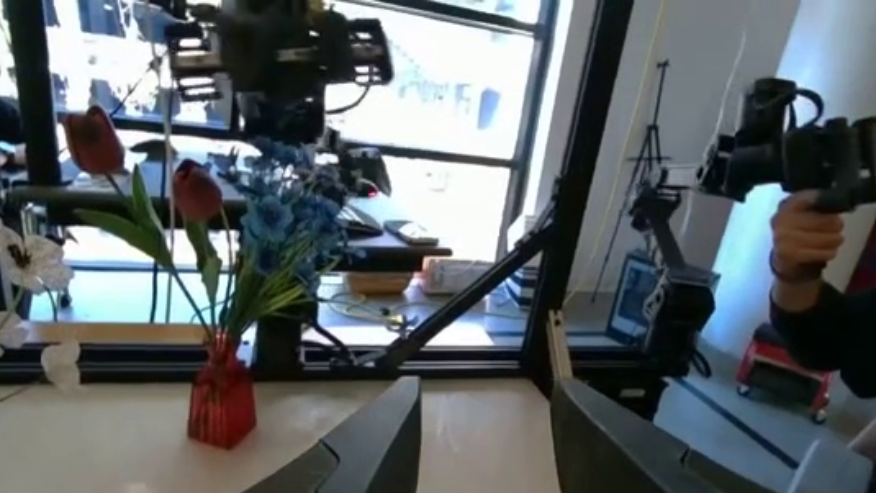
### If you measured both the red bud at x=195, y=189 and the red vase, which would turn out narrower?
The red bud

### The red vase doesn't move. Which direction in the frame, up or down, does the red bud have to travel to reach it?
Down

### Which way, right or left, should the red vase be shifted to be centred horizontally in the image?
Right

